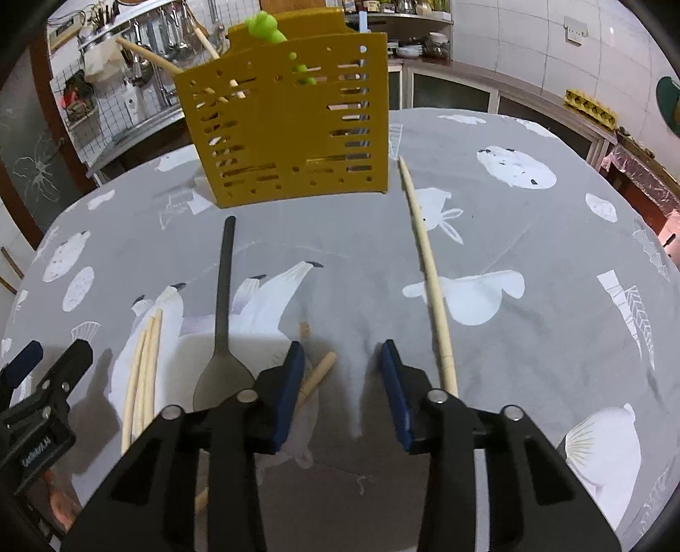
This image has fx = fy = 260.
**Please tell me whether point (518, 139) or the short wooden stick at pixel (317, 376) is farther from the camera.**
Point (518, 139)

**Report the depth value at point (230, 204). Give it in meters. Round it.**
0.21 m

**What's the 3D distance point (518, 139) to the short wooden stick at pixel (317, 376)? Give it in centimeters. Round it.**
40 cm

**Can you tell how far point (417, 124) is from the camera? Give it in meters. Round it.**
0.28 m

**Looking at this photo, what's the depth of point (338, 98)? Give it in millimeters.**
147 mm

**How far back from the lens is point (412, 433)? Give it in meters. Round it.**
0.06 m

